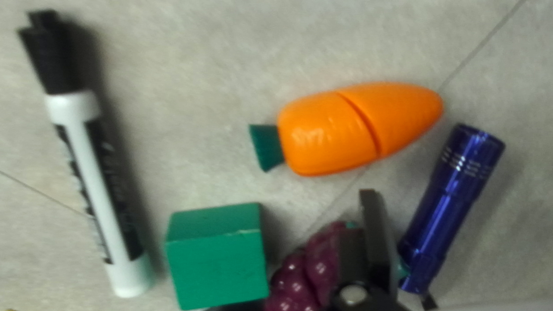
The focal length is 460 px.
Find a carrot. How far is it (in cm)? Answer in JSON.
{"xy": [329, 135], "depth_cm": 17.6}
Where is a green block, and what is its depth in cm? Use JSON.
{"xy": [217, 256], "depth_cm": 19.6}
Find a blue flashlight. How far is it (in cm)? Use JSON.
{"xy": [455, 196], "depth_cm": 21.1}
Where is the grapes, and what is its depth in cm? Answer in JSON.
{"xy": [305, 278], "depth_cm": 20.9}
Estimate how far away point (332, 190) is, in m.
0.22
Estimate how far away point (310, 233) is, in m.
0.23
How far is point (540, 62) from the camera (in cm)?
21.1
